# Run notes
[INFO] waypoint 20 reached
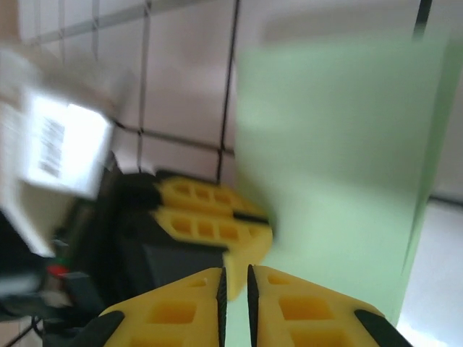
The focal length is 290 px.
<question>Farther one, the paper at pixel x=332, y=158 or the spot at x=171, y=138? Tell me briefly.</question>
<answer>The more distant is the spot at x=171, y=138.</answer>
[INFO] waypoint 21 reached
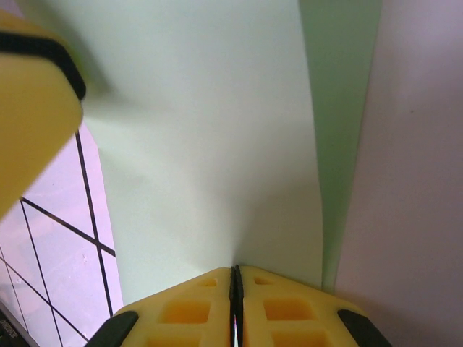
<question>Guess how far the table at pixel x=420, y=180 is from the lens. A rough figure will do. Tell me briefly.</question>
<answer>About 6 centimeters from the camera.</answer>
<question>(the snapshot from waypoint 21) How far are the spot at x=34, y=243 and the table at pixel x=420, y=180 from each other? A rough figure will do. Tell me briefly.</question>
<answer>About 25 centimeters apart.</answer>
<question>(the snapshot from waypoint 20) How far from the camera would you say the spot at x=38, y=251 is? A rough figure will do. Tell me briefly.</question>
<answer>Roughly 12 centimeters.</answer>
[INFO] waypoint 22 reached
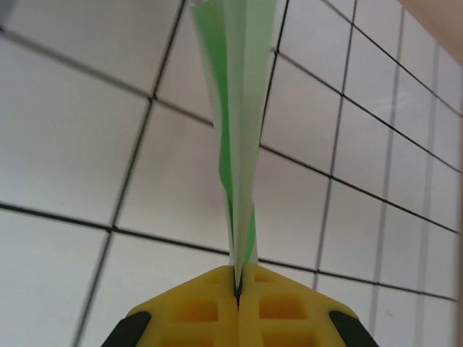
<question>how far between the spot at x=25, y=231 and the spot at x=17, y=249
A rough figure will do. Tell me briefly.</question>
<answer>Best guess: 1 centimeter.</answer>
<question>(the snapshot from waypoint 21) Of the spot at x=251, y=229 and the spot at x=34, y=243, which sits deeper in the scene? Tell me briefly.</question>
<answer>The spot at x=34, y=243 is the more distant one.</answer>
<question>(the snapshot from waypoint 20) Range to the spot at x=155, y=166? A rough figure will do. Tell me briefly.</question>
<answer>Depth: 24 centimeters.</answer>
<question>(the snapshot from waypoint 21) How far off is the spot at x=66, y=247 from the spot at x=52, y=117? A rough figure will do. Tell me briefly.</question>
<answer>About 15 centimeters, straight-line.</answer>
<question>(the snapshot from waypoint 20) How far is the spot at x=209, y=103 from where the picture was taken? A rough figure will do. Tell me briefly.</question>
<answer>19 centimeters from the camera.</answer>
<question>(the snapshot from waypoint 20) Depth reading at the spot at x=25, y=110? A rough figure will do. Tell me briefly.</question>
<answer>Roughly 8 centimeters.</answer>
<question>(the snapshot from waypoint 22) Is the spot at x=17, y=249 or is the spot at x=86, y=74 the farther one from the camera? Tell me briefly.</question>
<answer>My answer is the spot at x=86, y=74.</answer>
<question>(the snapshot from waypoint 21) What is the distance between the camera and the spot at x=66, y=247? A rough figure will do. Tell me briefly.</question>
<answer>Estimated at 18 centimeters.</answer>
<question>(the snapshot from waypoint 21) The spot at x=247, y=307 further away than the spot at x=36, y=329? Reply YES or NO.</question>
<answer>NO</answer>
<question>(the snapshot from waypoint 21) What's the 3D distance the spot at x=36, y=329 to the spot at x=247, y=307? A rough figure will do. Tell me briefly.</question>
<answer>roughly 35 centimeters</answer>
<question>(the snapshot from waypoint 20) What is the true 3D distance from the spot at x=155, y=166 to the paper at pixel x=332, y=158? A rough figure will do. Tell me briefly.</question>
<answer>Straight line: 15 centimeters.</answer>
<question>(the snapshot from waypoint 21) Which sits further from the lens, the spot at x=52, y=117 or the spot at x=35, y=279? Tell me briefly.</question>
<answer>The spot at x=35, y=279 is further away.</answer>
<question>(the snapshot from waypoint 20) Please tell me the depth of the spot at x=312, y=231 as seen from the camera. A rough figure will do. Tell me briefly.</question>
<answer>The camera is 15 centimeters from the spot at x=312, y=231.</answer>
